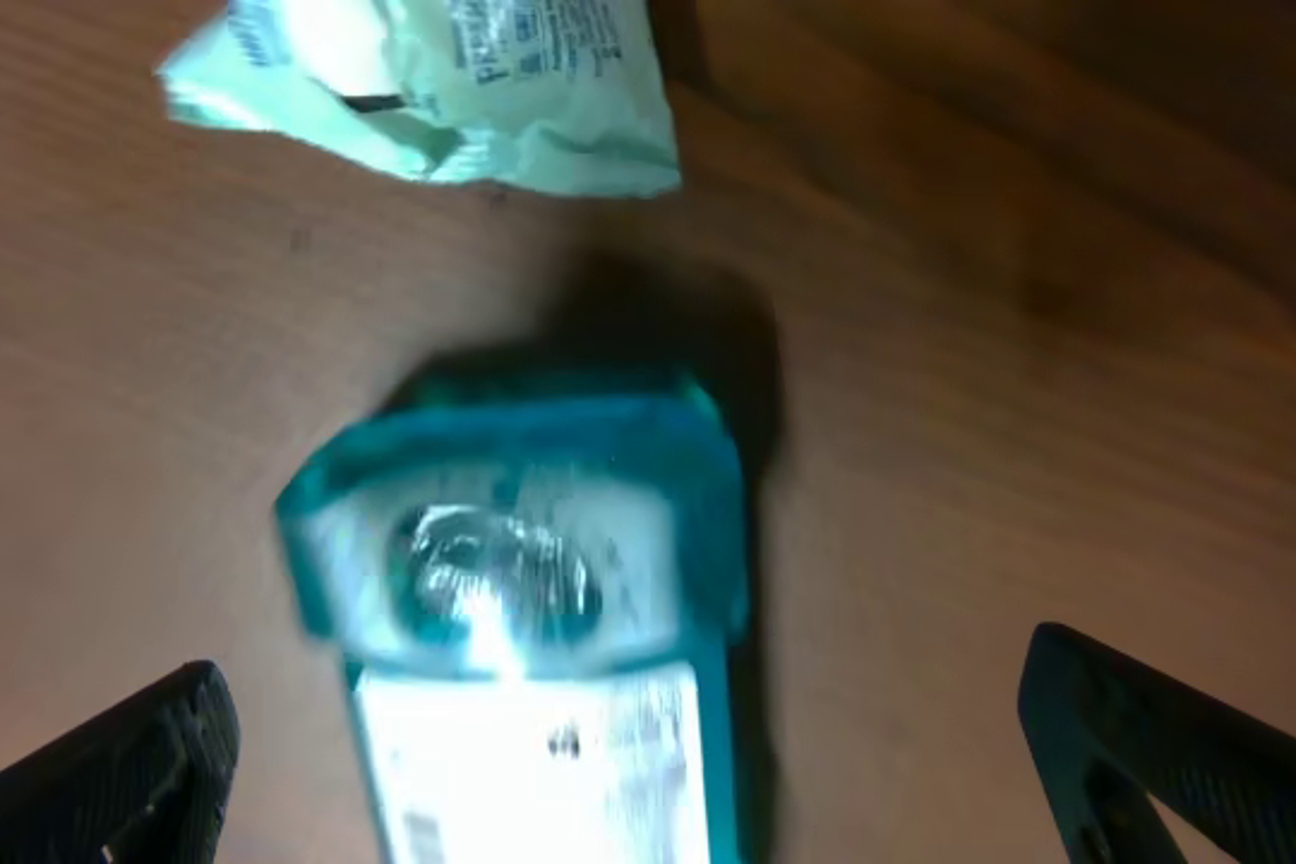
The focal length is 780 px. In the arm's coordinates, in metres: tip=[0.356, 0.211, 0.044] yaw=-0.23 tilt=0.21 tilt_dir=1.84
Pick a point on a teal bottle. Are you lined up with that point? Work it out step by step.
Teal bottle: at (512, 529)
Where the gripper would land: (617, 639)
Offset right in the image: about -0.014 m
Offset up in the image: about 0.017 m
Image right, in the arm's axes = (cos(yaw), sin(yaw)) = (cos(-0.23), sin(-0.23)) = (0.974, -0.228)
Image up, in the arm's axes = (-sin(yaw), cos(yaw)) = (0.228, 0.974)
Move = offset right * image right + offset up * image up = -0.014 * (0.974, -0.228) + 0.017 * (0.228, 0.974) = (-0.010, 0.020) m
Goal = tip + move = (0.356, 0.211) + (-0.010, 0.020) = (0.346, 0.231) m
Length of the move = sqrt((-0.010)^2 + 0.020^2) = 0.022 m
Lined up (within 0.02 m)? 0.022 >= 0.02, so no
